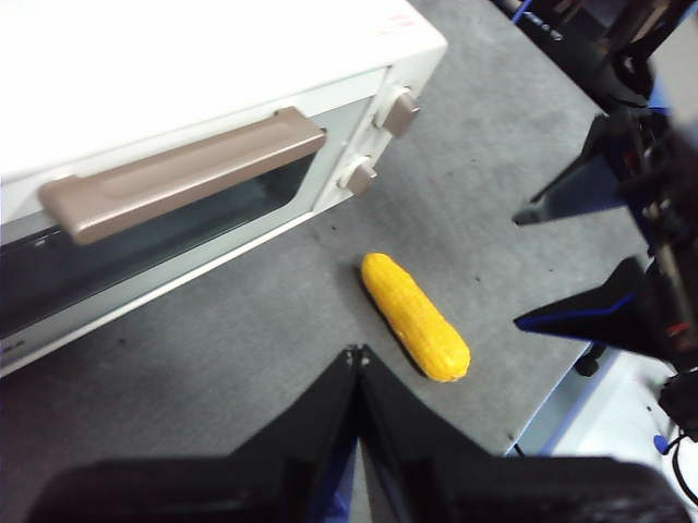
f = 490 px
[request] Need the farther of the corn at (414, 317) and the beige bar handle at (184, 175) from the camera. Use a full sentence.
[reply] From the camera's viewpoint, the farther of the corn at (414, 317) and the beige bar handle at (184, 175) is the corn.
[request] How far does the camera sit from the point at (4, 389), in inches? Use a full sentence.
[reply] From the viewpoint of this photo, the point at (4, 389) is 12.5 inches away.
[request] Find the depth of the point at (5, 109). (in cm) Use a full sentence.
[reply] The depth of the point at (5, 109) is 18.9 centimeters.
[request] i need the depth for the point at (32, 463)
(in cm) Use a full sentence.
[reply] Seen from the camera, the point at (32, 463) lies at a depth of 30.3 centimeters.
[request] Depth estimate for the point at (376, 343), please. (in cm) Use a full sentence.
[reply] The estimated depth of the point at (376, 343) from the camera is 44.1 centimeters.
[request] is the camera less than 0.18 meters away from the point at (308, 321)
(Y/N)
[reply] N.
